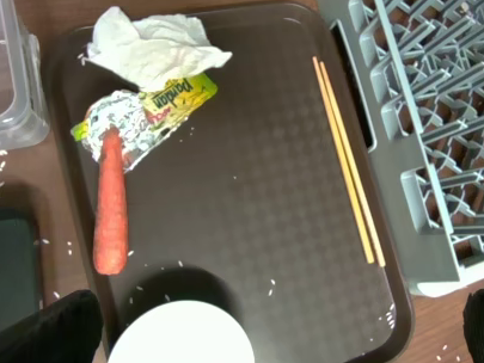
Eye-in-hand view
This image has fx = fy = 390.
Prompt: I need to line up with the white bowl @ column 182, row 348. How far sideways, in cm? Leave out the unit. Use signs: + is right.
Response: -9.3

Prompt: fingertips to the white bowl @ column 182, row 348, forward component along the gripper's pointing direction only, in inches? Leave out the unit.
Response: 6.8

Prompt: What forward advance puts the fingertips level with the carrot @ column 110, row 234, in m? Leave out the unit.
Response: 0.209

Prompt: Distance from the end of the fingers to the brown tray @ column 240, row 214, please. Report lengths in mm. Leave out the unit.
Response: 304

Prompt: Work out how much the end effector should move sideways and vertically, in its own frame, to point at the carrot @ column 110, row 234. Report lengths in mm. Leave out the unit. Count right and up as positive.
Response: (-152, -124)

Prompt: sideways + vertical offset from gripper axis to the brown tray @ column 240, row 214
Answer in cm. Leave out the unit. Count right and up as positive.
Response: (-4.5, -13.9)

